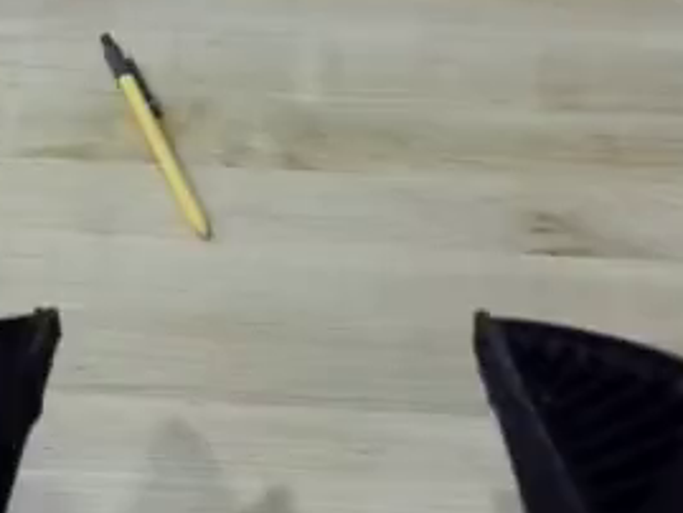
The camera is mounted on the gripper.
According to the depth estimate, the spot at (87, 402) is 18.7 inches from the camera.
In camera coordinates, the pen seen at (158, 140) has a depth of 20.7 inches.
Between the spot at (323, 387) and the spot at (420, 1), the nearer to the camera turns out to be the spot at (323, 387).
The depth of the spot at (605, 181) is 21.3 inches.
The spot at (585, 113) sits 21.9 inches from the camera.
